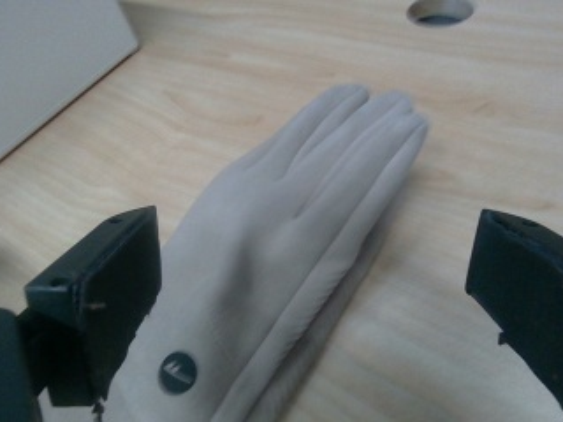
<question>Which way would you flick the little round logo at x=176, y=373, right or left from the camera's view, to widen its gap to the beige fabric glove at x=264, y=250?
[1] right [2] left</question>
<answer>[2] left</answer>
<question>If a caption for this image read 'the beige fabric glove at x=264, y=250 is on the right, the little round logo at x=176, y=373 is on the left', would the caption contain an error?
[1] no [2] yes</question>
<answer>[1] no</answer>
